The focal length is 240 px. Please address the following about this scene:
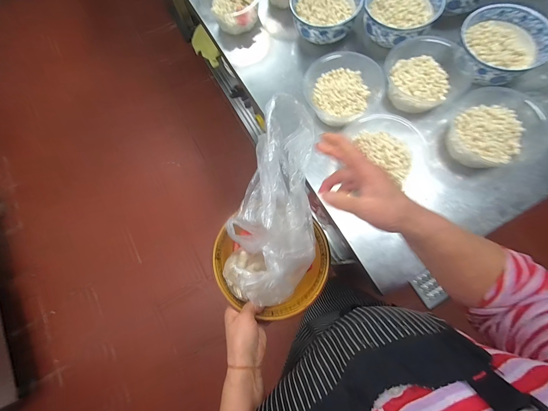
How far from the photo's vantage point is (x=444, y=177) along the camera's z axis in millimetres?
515

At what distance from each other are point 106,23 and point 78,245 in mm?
1574

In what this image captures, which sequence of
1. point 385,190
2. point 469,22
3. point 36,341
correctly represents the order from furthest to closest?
point 36,341
point 469,22
point 385,190

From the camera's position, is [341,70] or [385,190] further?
[341,70]

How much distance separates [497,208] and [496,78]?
11.12 inches

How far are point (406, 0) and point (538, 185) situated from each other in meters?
0.512

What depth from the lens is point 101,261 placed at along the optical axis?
1289mm

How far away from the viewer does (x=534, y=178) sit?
49.5 centimetres

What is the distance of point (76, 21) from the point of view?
170.8cm

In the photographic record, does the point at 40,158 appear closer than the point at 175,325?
No

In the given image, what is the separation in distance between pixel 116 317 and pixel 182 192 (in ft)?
2.429

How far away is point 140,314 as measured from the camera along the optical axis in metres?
1.226

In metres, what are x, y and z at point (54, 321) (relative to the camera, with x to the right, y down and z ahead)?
(-1.135, 0.597, 1.221)

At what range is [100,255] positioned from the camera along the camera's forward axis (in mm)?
1297

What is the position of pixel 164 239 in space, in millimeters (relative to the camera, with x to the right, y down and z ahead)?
(-630, 199, 1366)

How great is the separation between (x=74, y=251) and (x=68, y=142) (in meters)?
0.672

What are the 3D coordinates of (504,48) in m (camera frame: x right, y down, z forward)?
(0.505, -0.344, 0.519)

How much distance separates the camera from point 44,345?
1.202 m

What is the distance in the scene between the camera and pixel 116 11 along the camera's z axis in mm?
1712

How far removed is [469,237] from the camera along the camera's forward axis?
27.9 cm

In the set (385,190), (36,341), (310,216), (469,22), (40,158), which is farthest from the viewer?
(40,158)

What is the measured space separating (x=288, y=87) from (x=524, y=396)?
0.645 m

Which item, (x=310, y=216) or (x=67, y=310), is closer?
(x=310, y=216)
